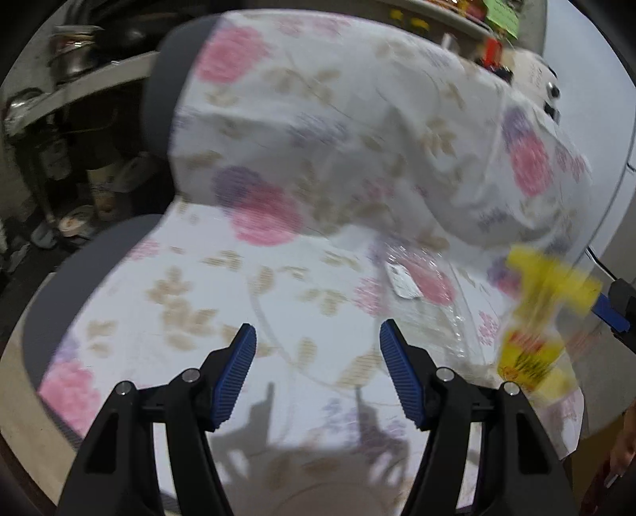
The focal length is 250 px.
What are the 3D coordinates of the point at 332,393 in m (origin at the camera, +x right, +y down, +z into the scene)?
(0.012, 0.103, 0.181)

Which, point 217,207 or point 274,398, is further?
point 217,207

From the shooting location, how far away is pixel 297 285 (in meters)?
0.275

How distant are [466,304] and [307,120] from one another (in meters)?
0.334

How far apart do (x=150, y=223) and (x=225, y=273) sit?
6.83 inches

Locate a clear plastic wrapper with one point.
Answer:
[429, 301]

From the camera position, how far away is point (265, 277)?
280mm

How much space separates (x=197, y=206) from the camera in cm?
34.6

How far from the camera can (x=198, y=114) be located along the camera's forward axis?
9.88 inches

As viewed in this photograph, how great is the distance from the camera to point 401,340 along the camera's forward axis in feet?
0.321

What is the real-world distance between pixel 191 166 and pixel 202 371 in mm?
317

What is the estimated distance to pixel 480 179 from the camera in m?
0.286

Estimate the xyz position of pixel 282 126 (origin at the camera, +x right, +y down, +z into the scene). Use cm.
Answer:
(-4.4, -17.5, 26.2)

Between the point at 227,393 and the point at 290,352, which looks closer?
the point at 227,393

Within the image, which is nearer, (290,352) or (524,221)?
(290,352)

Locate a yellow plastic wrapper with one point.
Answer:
[536,317]

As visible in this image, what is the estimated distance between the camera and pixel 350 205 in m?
0.334

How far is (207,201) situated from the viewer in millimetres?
345

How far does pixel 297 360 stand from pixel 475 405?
0.161m
